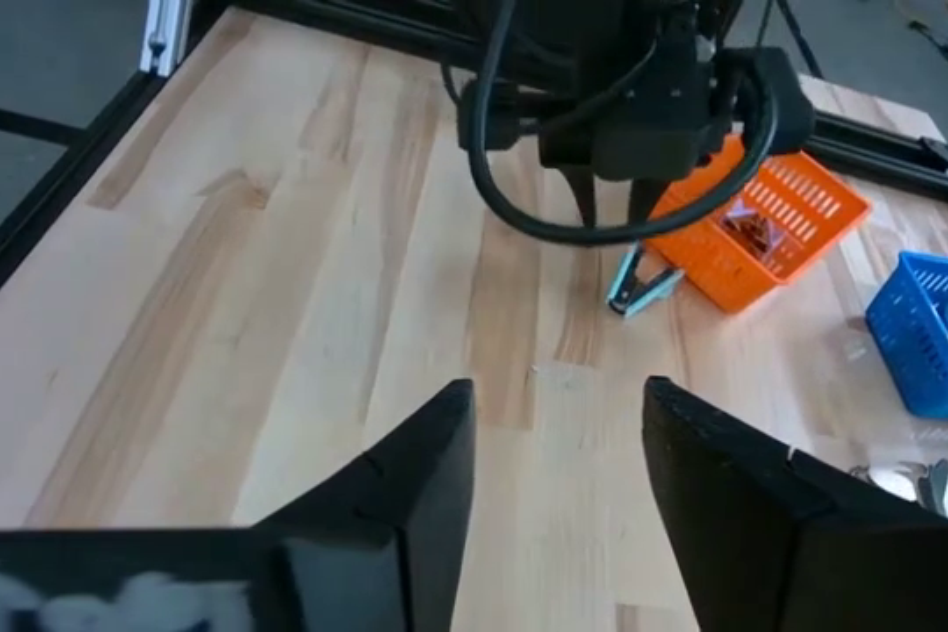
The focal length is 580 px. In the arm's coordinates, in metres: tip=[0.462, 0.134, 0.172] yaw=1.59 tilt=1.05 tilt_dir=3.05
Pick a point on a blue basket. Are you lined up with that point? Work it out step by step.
Blue basket: at (943, 392)
Spot straight below the gripper: (457, 613)
Offset right in the image ≈ 0.299 m
Offset up in the image ≈ 0.134 m
Image right, in the arm's axes = (cos(yaw), sin(yaw)) = (cos(1.59), sin(1.59)) = (-0.019, 1.000)
Image up, in the arm's axes = (-sin(yaw), cos(yaw)) = (-1.000, -0.019)
Move = offset right × image right + offset up × image up = 0.299 × (-0.019, 1.000) + 0.134 × (-1.000, -0.019) = (-0.140, 0.296) m
Goal = tip + move = (0.462, 0.134) + (-0.140, 0.296) = (0.322, 0.430) m
Length of the move = √((-0.140)² + 0.296²) = 0.327 m
Lined up (within 0.02 m)? 0.327 ≥ 0.02, so no
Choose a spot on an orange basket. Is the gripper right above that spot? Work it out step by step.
Orange basket: at (803, 201)
Spot straight below the gripper: (457, 613)
Offset right in the image ≈ 0.238 m
Offset up in the image ≈ 0.282 m
Image right, in the arm's axes = (cos(yaw), sin(yaw)) = (cos(1.59), sin(1.59)) = (-0.019, 1.000)
Image up, in the arm's axes = (-sin(yaw), cos(yaw)) = (-1.000, -0.019)
Move = offset right × image right + offset up × image up = 0.238 × (-0.019, 1.000) + 0.282 × (-1.000, -0.019) = (-0.287, 0.233) m
Goal = tip + move = (0.462, 0.134) + (-0.287, 0.233) = (0.175, 0.367) m
Length of the move = √((-0.287)² + 0.233²) = 0.370 m
Lined up (within 0.02 m)? 0.370 ≥ 0.02, so no
